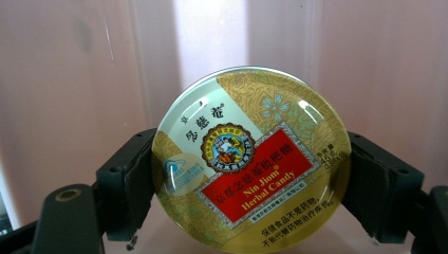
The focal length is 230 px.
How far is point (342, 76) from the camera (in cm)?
19.2
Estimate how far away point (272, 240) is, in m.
0.078
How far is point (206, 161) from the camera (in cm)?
7.1
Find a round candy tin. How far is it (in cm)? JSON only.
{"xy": [250, 145], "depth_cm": 7.0}
